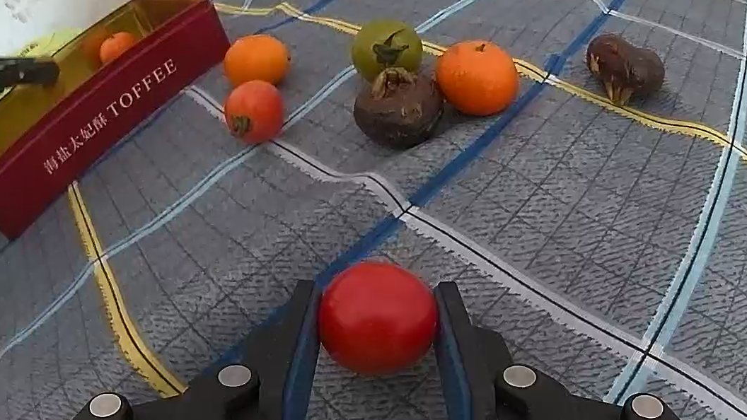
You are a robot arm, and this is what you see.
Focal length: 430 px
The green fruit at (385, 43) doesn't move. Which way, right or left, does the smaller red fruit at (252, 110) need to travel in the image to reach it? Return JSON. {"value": "right"}
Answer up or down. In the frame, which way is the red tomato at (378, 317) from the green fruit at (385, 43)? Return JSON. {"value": "down"}
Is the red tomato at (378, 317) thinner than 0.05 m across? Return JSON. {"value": true}
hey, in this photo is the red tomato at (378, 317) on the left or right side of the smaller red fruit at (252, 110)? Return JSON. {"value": "right"}
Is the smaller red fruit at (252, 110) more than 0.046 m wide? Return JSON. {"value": false}
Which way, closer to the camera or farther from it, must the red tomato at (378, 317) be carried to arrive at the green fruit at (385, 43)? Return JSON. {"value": "farther"}
